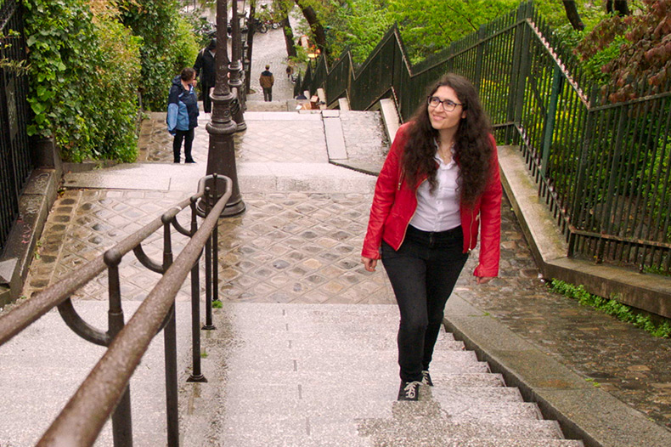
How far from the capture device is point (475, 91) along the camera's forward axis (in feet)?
11.1

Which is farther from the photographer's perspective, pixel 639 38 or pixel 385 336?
pixel 639 38

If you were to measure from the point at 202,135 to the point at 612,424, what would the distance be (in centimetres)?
1041

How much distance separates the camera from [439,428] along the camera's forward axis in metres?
2.96

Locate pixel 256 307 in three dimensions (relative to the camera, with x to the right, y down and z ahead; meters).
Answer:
(-0.61, 0.65, 5.57)

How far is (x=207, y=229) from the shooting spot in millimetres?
2982

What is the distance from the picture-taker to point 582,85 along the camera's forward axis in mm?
6340

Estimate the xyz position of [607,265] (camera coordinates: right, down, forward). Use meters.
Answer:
(2.27, 0.35, 5.96)

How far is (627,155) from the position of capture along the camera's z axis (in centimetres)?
592

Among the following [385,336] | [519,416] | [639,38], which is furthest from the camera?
[639,38]

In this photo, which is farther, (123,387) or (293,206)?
(293,206)

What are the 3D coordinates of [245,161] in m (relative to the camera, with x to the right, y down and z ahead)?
(-1.36, -0.93, 10.77)

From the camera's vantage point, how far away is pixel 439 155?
3432 mm

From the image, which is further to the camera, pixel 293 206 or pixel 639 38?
pixel 293 206

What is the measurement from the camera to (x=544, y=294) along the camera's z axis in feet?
20.4

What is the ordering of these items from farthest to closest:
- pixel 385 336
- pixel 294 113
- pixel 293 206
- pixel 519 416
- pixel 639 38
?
pixel 294 113
pixel 293 206
pixel 639 38
pixel 385 336
pixel 519 416

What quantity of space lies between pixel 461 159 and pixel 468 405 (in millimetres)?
1153

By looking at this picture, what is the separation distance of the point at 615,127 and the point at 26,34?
19.0 feet

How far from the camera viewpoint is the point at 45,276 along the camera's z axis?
6.20 metres

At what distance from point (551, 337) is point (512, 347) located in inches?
23.7

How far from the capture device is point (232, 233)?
740 centimetres

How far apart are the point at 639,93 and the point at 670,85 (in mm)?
403

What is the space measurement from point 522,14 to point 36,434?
6938 millimetres
